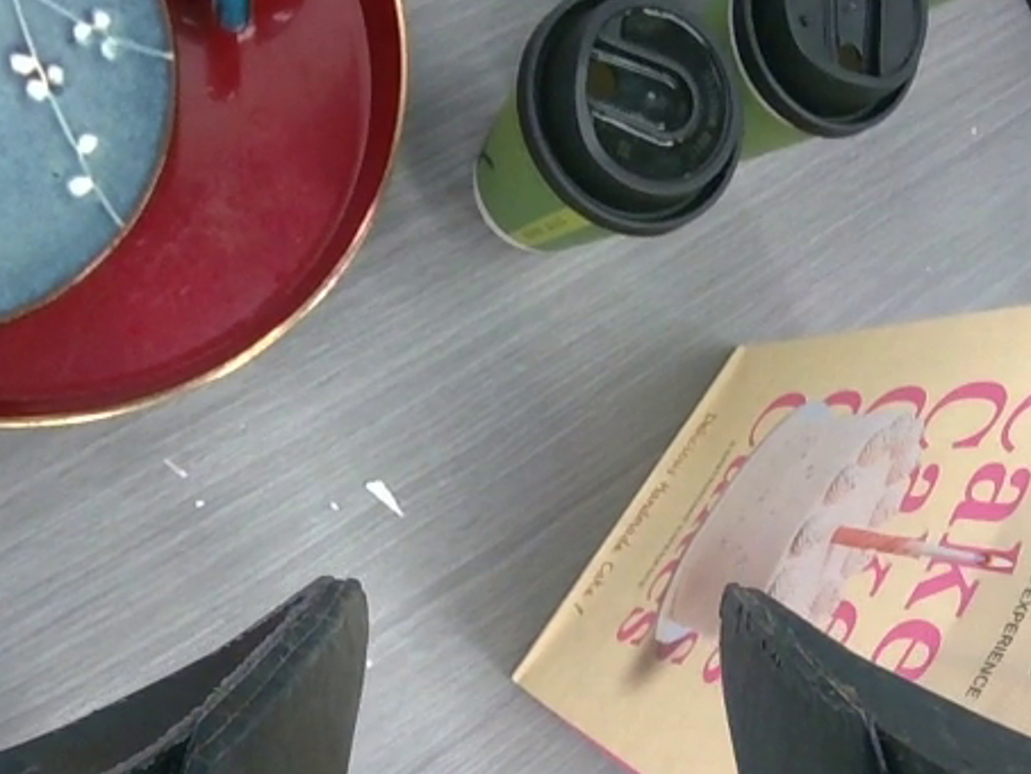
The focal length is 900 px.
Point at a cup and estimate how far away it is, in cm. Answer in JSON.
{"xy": [620, 124], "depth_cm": 30.7}
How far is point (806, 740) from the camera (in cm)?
9.9
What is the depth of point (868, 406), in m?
0.346
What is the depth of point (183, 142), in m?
0.362
